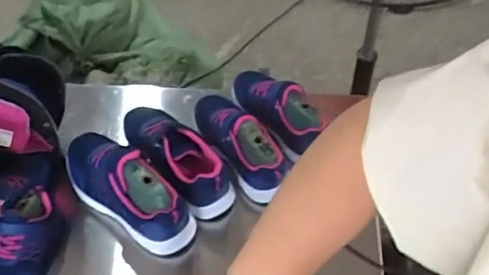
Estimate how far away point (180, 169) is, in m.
0.71
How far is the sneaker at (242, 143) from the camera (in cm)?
74.9
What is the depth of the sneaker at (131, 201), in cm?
70.2
